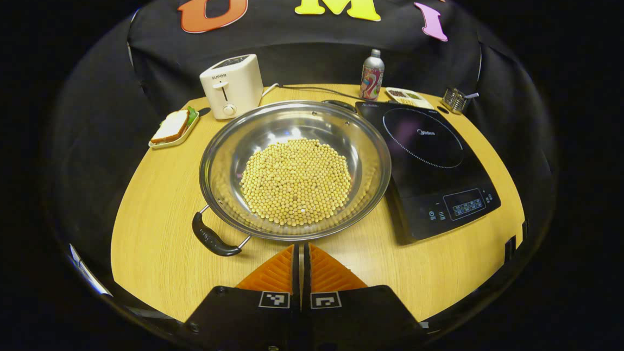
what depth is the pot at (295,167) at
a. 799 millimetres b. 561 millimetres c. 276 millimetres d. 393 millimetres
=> c
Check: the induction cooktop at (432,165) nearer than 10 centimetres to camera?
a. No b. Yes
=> a
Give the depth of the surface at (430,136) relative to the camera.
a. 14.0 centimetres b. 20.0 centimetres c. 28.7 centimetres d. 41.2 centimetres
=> c
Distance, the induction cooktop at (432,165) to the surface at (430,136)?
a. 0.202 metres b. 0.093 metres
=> b
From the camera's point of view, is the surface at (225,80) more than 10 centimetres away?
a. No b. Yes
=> b
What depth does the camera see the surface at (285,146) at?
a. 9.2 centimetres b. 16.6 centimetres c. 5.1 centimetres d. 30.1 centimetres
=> d
